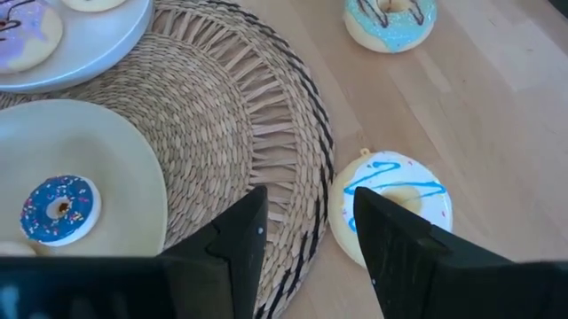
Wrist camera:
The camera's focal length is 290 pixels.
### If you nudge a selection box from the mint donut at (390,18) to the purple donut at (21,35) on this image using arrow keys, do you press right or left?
left

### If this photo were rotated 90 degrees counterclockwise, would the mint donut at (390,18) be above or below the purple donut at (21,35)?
above

